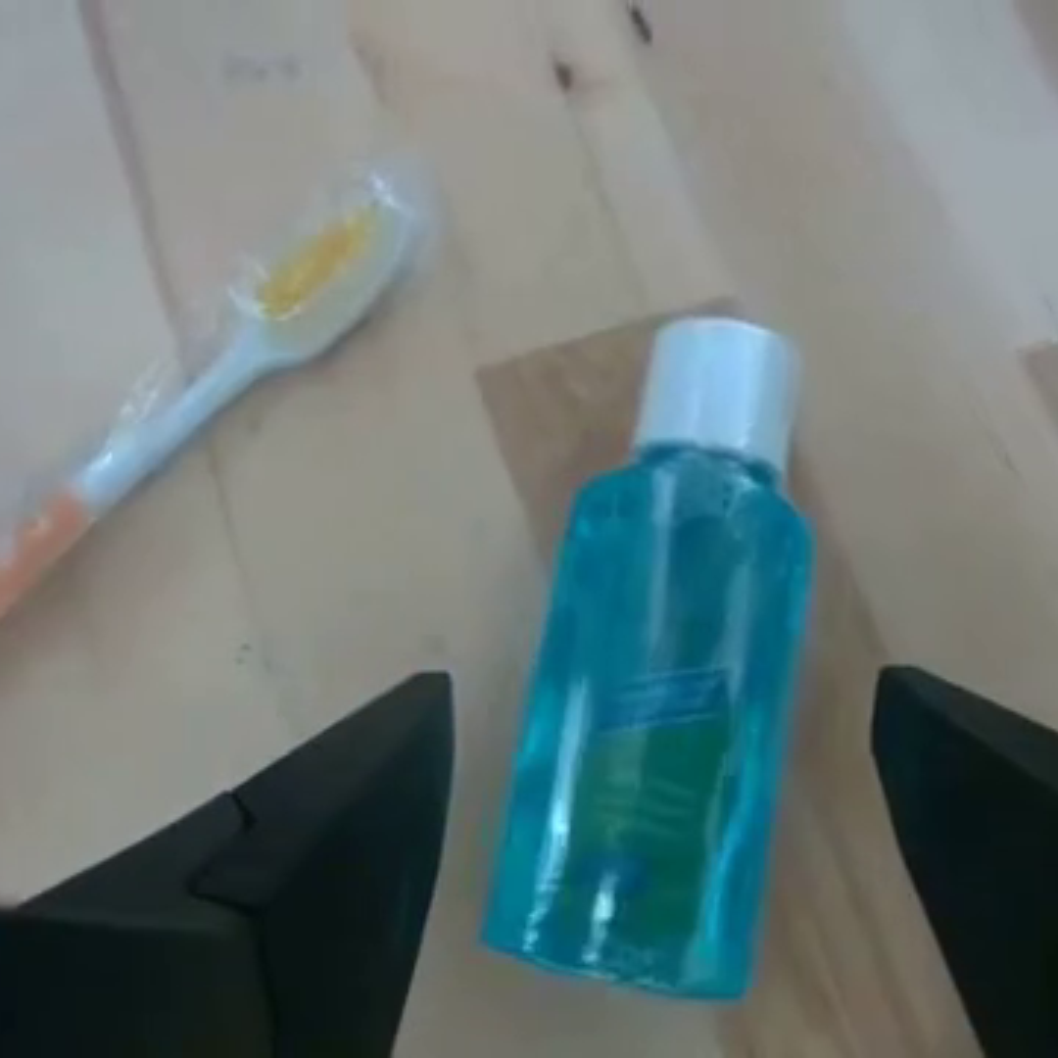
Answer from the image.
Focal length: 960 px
depth order the orange toothbrush vs the small blue bottle - farther: The orange toothbrush
